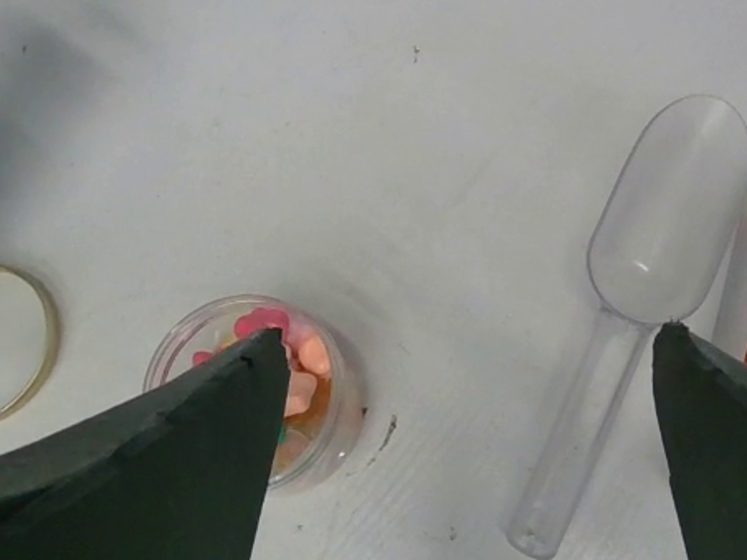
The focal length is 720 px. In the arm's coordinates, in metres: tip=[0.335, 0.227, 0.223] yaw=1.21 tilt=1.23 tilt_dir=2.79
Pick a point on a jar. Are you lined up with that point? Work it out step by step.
Jar: pixel (333, 392)
Spot straight below the gripper: (488, 442)
Gap right in the image ≈ -0.067 m
Gap up in the image ≈ 0.018 m
Image right, in the arm's axes = (cos(yaw), sin(yaw)) = (cos(1.21), sin(1.21)) = (0.353, 0.936)
Image up, in the arm's axes = (-sin(yaw), cos(yaw)) = (-0.936, 0.353)
Move = gap right * image right + gap up * image up = -0.067 * (0.353, 0.936) + 0.018 * (-0.936, 0.353) = (-0.040, -0.056) m
New position = tip + move = (0.335, 0.227) + (-0.040, -0.056) = (0.295, 0.171) m
Distance to move = sqrt((-0.040)^2 + (-0.056)^2) = 0.069 m
Lined up (within 0.02 m)? 0.069 >= 0.02, so no
